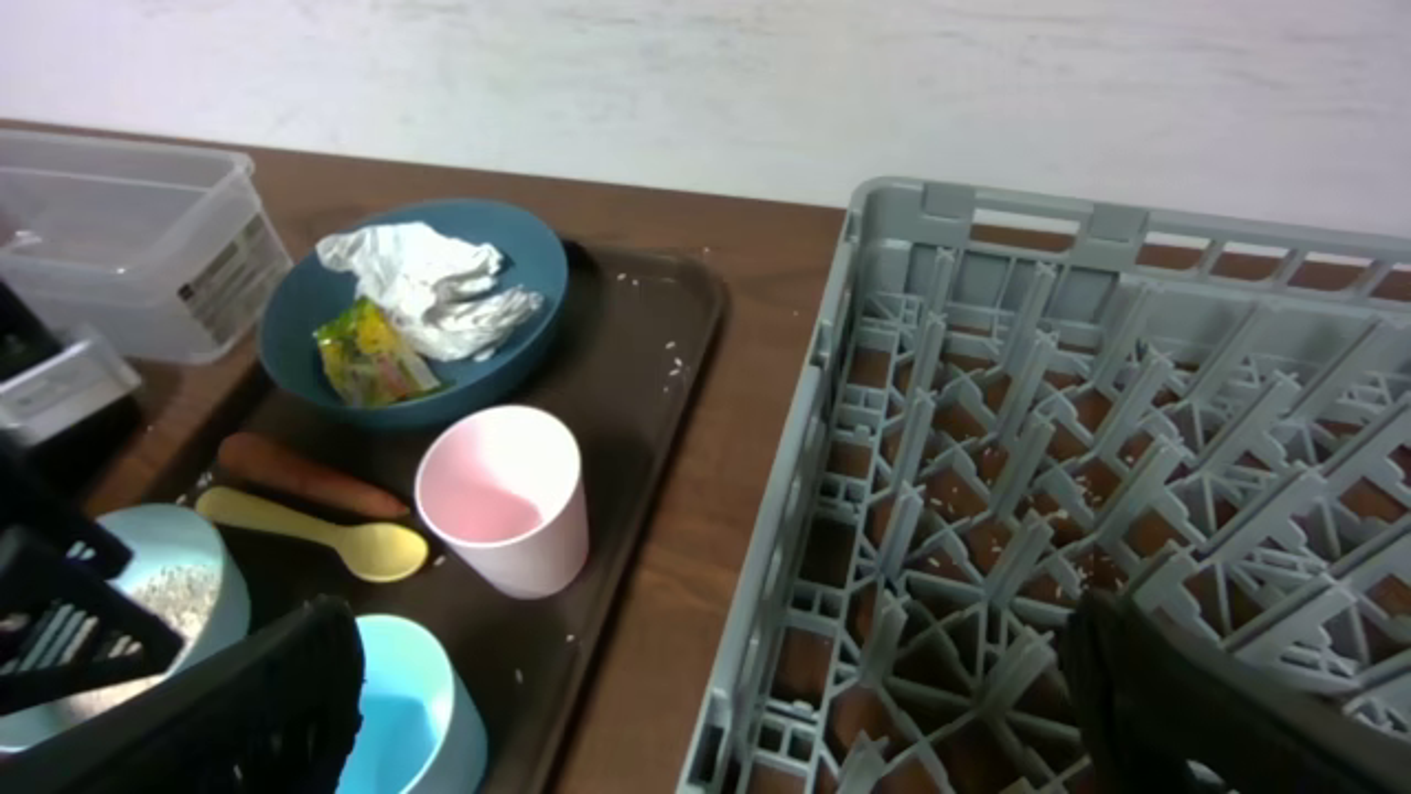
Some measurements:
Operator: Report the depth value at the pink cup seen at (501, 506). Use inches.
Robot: Looks like 14.7 in.
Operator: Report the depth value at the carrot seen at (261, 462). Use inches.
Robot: Looks like 16.4 in.
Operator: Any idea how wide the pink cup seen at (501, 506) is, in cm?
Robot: Just about 9.4 cm.
